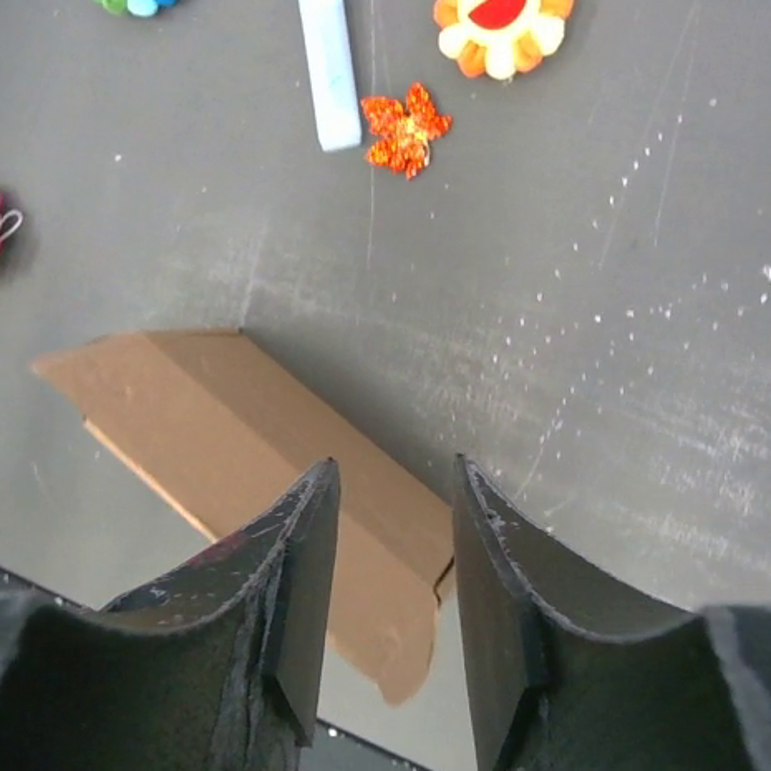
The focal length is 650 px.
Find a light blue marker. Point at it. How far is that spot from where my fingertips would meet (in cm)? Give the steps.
Where the fingertips would meet: pixel (394, 472), depth ≈ 14.9 cm
Light blue marker: pixel (332, 47), depth ≈ 33.7 cm
Forward = object depth - fingertip depth = 33.7 - 14.9 = 18.8 cm
Right of the fingertips ≈ -3.7 cm
Down from the fingertips ≈ -19.6 cm
Distance = √(forward² + right² + down²) = √(18.8² + (-3.7)² + (-19.6)²) = 27.4 cm
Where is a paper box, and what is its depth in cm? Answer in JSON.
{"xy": [199, 412], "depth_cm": 28.6}
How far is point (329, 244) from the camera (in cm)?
36.1
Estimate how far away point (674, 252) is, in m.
0.316
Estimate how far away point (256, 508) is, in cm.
26.9
